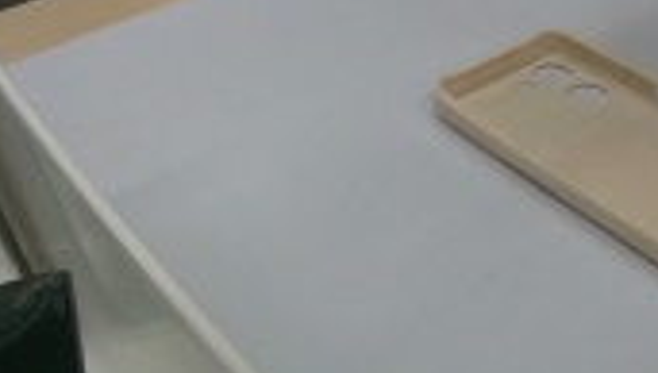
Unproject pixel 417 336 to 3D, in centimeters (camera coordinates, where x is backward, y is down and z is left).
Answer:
(-26.0, 4.8, -2.8)

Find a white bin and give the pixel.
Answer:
(171, 359)

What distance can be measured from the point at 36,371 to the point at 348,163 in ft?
0.832

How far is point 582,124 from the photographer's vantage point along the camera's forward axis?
34.1 centimetres

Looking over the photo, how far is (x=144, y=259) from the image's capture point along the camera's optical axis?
0.158 metres

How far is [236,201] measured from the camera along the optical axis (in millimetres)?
318

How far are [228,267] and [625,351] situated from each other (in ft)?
0.440

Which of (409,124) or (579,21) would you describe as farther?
(579,21)

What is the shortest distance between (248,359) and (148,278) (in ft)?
0.357

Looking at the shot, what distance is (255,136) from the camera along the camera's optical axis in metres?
0.349

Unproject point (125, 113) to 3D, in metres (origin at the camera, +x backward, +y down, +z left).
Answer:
(-0.368, -0.030, 0.085)

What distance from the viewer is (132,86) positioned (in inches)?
15.11

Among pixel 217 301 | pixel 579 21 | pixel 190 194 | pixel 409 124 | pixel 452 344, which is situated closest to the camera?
pixel 452 344

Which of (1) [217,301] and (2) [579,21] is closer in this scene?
(1) [217,301]

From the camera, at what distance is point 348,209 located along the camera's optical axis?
310mm

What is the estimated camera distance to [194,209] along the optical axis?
315 millimetres

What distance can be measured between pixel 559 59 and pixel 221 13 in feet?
0.559

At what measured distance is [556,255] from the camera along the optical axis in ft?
0.930
